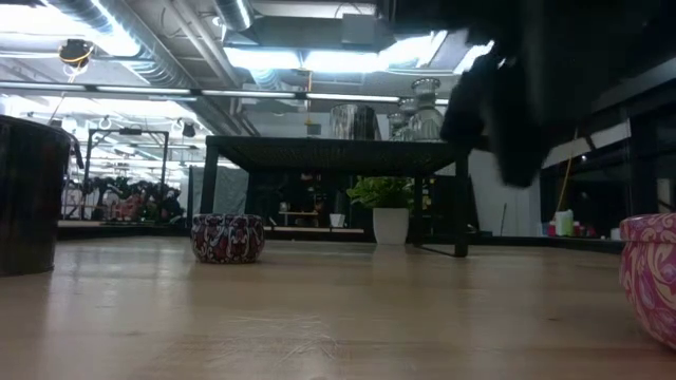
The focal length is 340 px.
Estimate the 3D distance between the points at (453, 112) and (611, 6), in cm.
10.5
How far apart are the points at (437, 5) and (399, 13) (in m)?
0.020
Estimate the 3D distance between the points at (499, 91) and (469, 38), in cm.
4.5
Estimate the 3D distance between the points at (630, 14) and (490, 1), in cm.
7.6
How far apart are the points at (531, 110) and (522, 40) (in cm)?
5.1
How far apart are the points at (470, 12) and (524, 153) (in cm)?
9.4
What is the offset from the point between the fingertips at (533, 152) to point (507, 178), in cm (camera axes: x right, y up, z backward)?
-0.2, -0.9, -1.6
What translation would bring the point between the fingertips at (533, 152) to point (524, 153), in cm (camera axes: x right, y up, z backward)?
0.7, 0.2, -2.0
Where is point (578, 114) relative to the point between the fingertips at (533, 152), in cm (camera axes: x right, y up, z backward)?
0.3, 1.0, 1.9
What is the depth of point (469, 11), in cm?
19.0
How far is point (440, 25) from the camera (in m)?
0.197
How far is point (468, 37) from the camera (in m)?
0.197
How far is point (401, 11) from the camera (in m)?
0.189
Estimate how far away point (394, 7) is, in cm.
19.2
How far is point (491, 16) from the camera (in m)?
0.183
